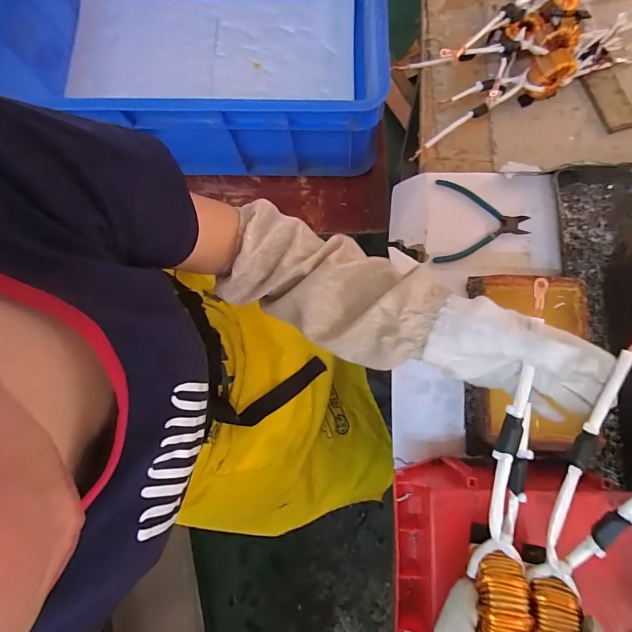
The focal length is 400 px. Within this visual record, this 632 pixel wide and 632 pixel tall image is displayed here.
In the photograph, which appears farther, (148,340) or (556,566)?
(556,566)

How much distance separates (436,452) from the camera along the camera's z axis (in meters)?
0.514

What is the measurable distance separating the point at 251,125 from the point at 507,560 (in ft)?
1.948

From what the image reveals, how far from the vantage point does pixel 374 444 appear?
0.641m

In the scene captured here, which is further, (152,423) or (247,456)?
(247,456)

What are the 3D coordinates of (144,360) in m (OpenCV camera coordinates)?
(-0.109, 0.027, 0.272)

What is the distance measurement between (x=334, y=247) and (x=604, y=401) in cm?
25.9

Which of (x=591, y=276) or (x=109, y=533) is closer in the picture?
(x=109, y=533)

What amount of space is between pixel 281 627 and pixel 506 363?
48.18 inches

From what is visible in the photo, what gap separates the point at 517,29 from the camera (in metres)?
0.590

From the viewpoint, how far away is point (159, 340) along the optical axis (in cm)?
27.8

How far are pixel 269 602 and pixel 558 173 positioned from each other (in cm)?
130.6

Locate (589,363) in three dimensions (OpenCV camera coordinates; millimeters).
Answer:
(181, 31, 250)

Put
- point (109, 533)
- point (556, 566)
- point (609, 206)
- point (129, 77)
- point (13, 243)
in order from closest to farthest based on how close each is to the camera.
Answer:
point (13, 243)
point (109, 533)
point (556, 566)
point (609, 206)
point (129, 77)

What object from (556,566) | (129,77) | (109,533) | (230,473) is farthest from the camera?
(129,77)

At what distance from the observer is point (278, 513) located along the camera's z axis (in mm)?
555

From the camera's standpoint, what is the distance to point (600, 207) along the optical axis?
0.540 metres

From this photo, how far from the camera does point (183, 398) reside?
29.9cm

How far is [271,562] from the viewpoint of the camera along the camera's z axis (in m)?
1.258

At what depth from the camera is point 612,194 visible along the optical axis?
541mm

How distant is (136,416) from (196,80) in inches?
28.62

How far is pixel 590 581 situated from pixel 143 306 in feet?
1.504

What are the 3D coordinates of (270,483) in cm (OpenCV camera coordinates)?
(-5.3, 20.5, 52.5)
